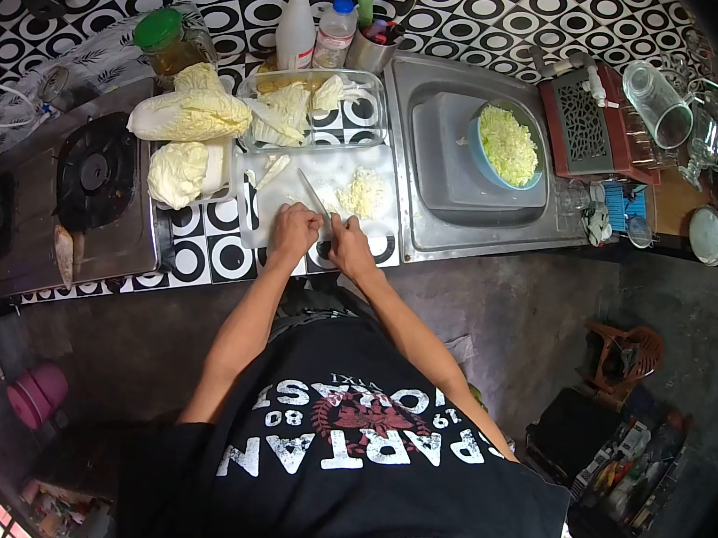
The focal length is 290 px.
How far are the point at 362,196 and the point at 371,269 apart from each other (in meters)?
0.162

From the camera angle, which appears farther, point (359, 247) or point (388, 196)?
point (388, 196)

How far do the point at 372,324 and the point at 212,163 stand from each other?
40.3 centimetres

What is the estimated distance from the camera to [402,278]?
149.0 centimetres

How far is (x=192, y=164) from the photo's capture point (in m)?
0.380

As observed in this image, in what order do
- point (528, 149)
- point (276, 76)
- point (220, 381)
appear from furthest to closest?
point (528, 149)
point (276, 76)
point (220, 381)

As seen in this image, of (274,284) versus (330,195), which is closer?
(274,284)

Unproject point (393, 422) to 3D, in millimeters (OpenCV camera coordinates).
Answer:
(34, 136, 232)

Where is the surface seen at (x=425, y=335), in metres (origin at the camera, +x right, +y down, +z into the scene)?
(0.103, 0.100, 0.425)

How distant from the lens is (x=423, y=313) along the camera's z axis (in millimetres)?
1557

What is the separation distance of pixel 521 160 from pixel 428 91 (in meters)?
0.289

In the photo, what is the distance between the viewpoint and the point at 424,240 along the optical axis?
63.4 centimetres

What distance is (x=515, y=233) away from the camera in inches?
26.82

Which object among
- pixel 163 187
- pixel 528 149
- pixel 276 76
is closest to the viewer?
pixel 163 187

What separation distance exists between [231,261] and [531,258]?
184.3cm

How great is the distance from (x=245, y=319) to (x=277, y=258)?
0.129 meters

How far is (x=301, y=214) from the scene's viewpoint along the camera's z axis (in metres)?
0.504

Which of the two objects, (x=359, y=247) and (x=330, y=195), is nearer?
(x=359, y=247)

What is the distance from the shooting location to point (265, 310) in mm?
399

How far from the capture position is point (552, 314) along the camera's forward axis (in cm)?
179.6

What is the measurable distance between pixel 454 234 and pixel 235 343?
1.709ft

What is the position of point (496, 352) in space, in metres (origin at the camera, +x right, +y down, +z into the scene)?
(0.922, 0.544, 1.706)

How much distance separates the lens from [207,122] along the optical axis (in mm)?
348
